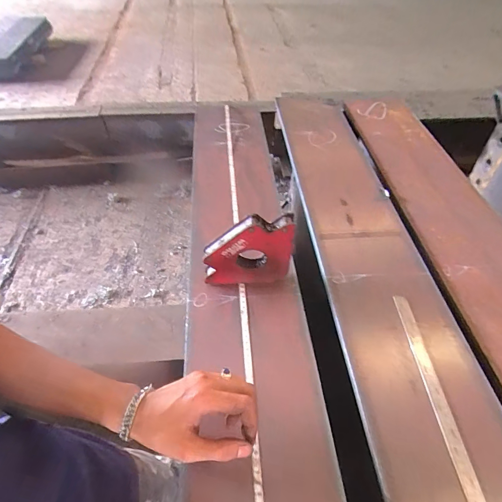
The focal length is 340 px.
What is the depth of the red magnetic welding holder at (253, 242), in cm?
52.8
